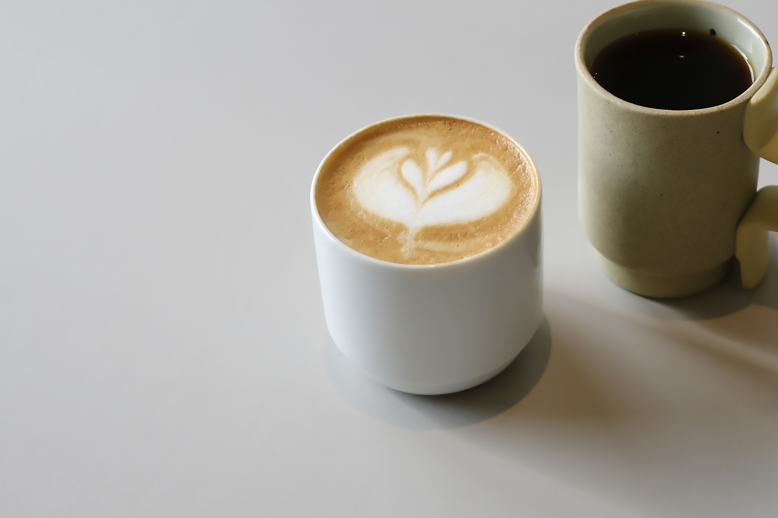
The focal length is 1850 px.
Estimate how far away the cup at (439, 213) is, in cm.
70.2
